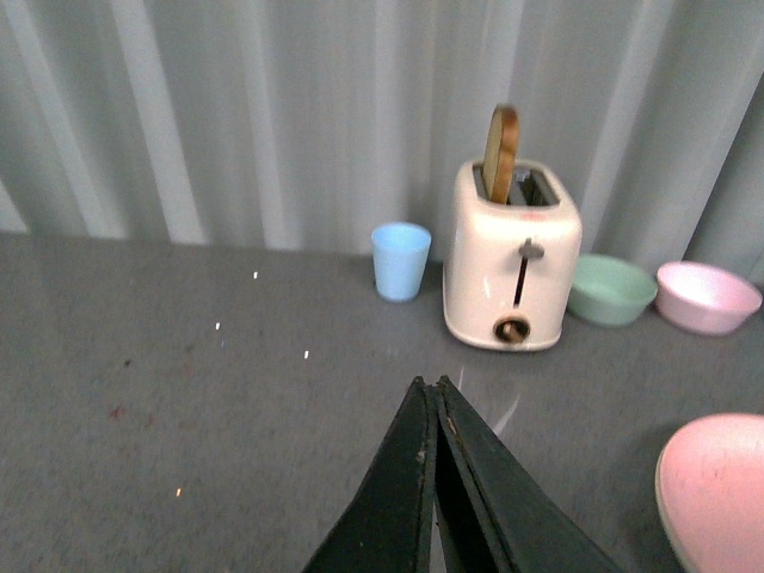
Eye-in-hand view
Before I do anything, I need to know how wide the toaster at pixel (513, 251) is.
13.6 cm
